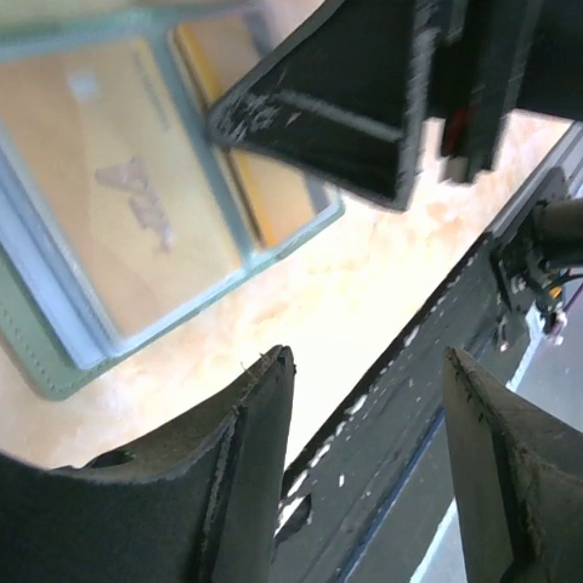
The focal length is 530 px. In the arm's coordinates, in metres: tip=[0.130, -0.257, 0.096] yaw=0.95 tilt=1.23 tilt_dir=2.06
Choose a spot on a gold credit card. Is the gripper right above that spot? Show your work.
Gold credit card: pixel (213, 41)
Where the gripper would land: (195, 360)
Offset right in the picture ≈ -0.013 m (as if seen from straight overhead; perspective puts the point's pixel right of the landing spot)
Offset up in the picture ≈ 0.118 m
Picture right, in the arm's axes = (cos(yaw), sin(yaw)) = (cos(0.95), sin(0.95)) = (0.582, 0.813)
Picture up, in the arm's axes = (-sin(yaw), cos(yaw)) = (-0.813, 0.582)
Move = offset right · picture right + offset up · picture up = -0.013 · (0.582, 0.813) + 0.118 · (-0.813, 0.582) = (-0.103, 0.058) m
Target = tip + move = (0.130, -0.257) + (-0.103, 0.058) = (0.027, -0.199) m
Distance to move = √((-0.103)² + 0.058²) = 0.118 m
Lined up (within 0.02 m)? 0.118 ≥ 0.02, so no
